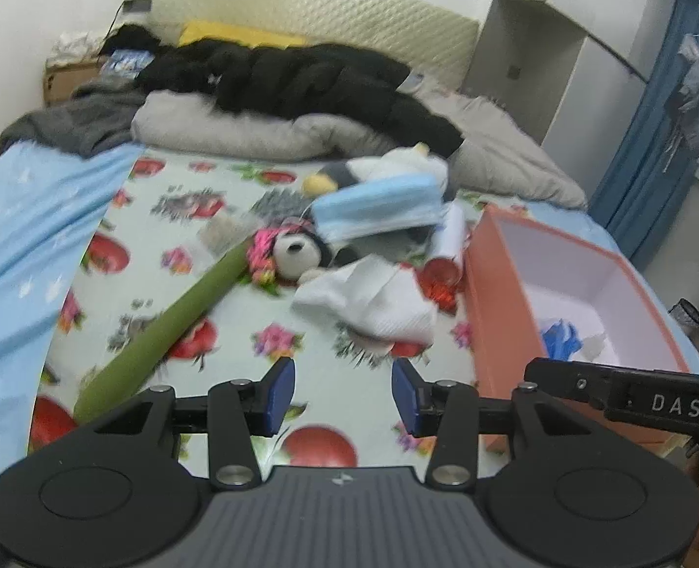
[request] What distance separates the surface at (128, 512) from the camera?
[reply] 4.2 centimetres
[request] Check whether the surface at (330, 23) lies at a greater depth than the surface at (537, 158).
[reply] yes
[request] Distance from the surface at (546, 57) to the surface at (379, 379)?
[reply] 229.9 centimetres
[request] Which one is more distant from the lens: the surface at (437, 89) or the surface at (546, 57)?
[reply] the surface at (546, 57)
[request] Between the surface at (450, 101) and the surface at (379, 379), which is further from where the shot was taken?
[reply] the surface at (450, 101)
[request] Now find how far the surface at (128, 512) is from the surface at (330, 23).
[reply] 209.8 centimetres
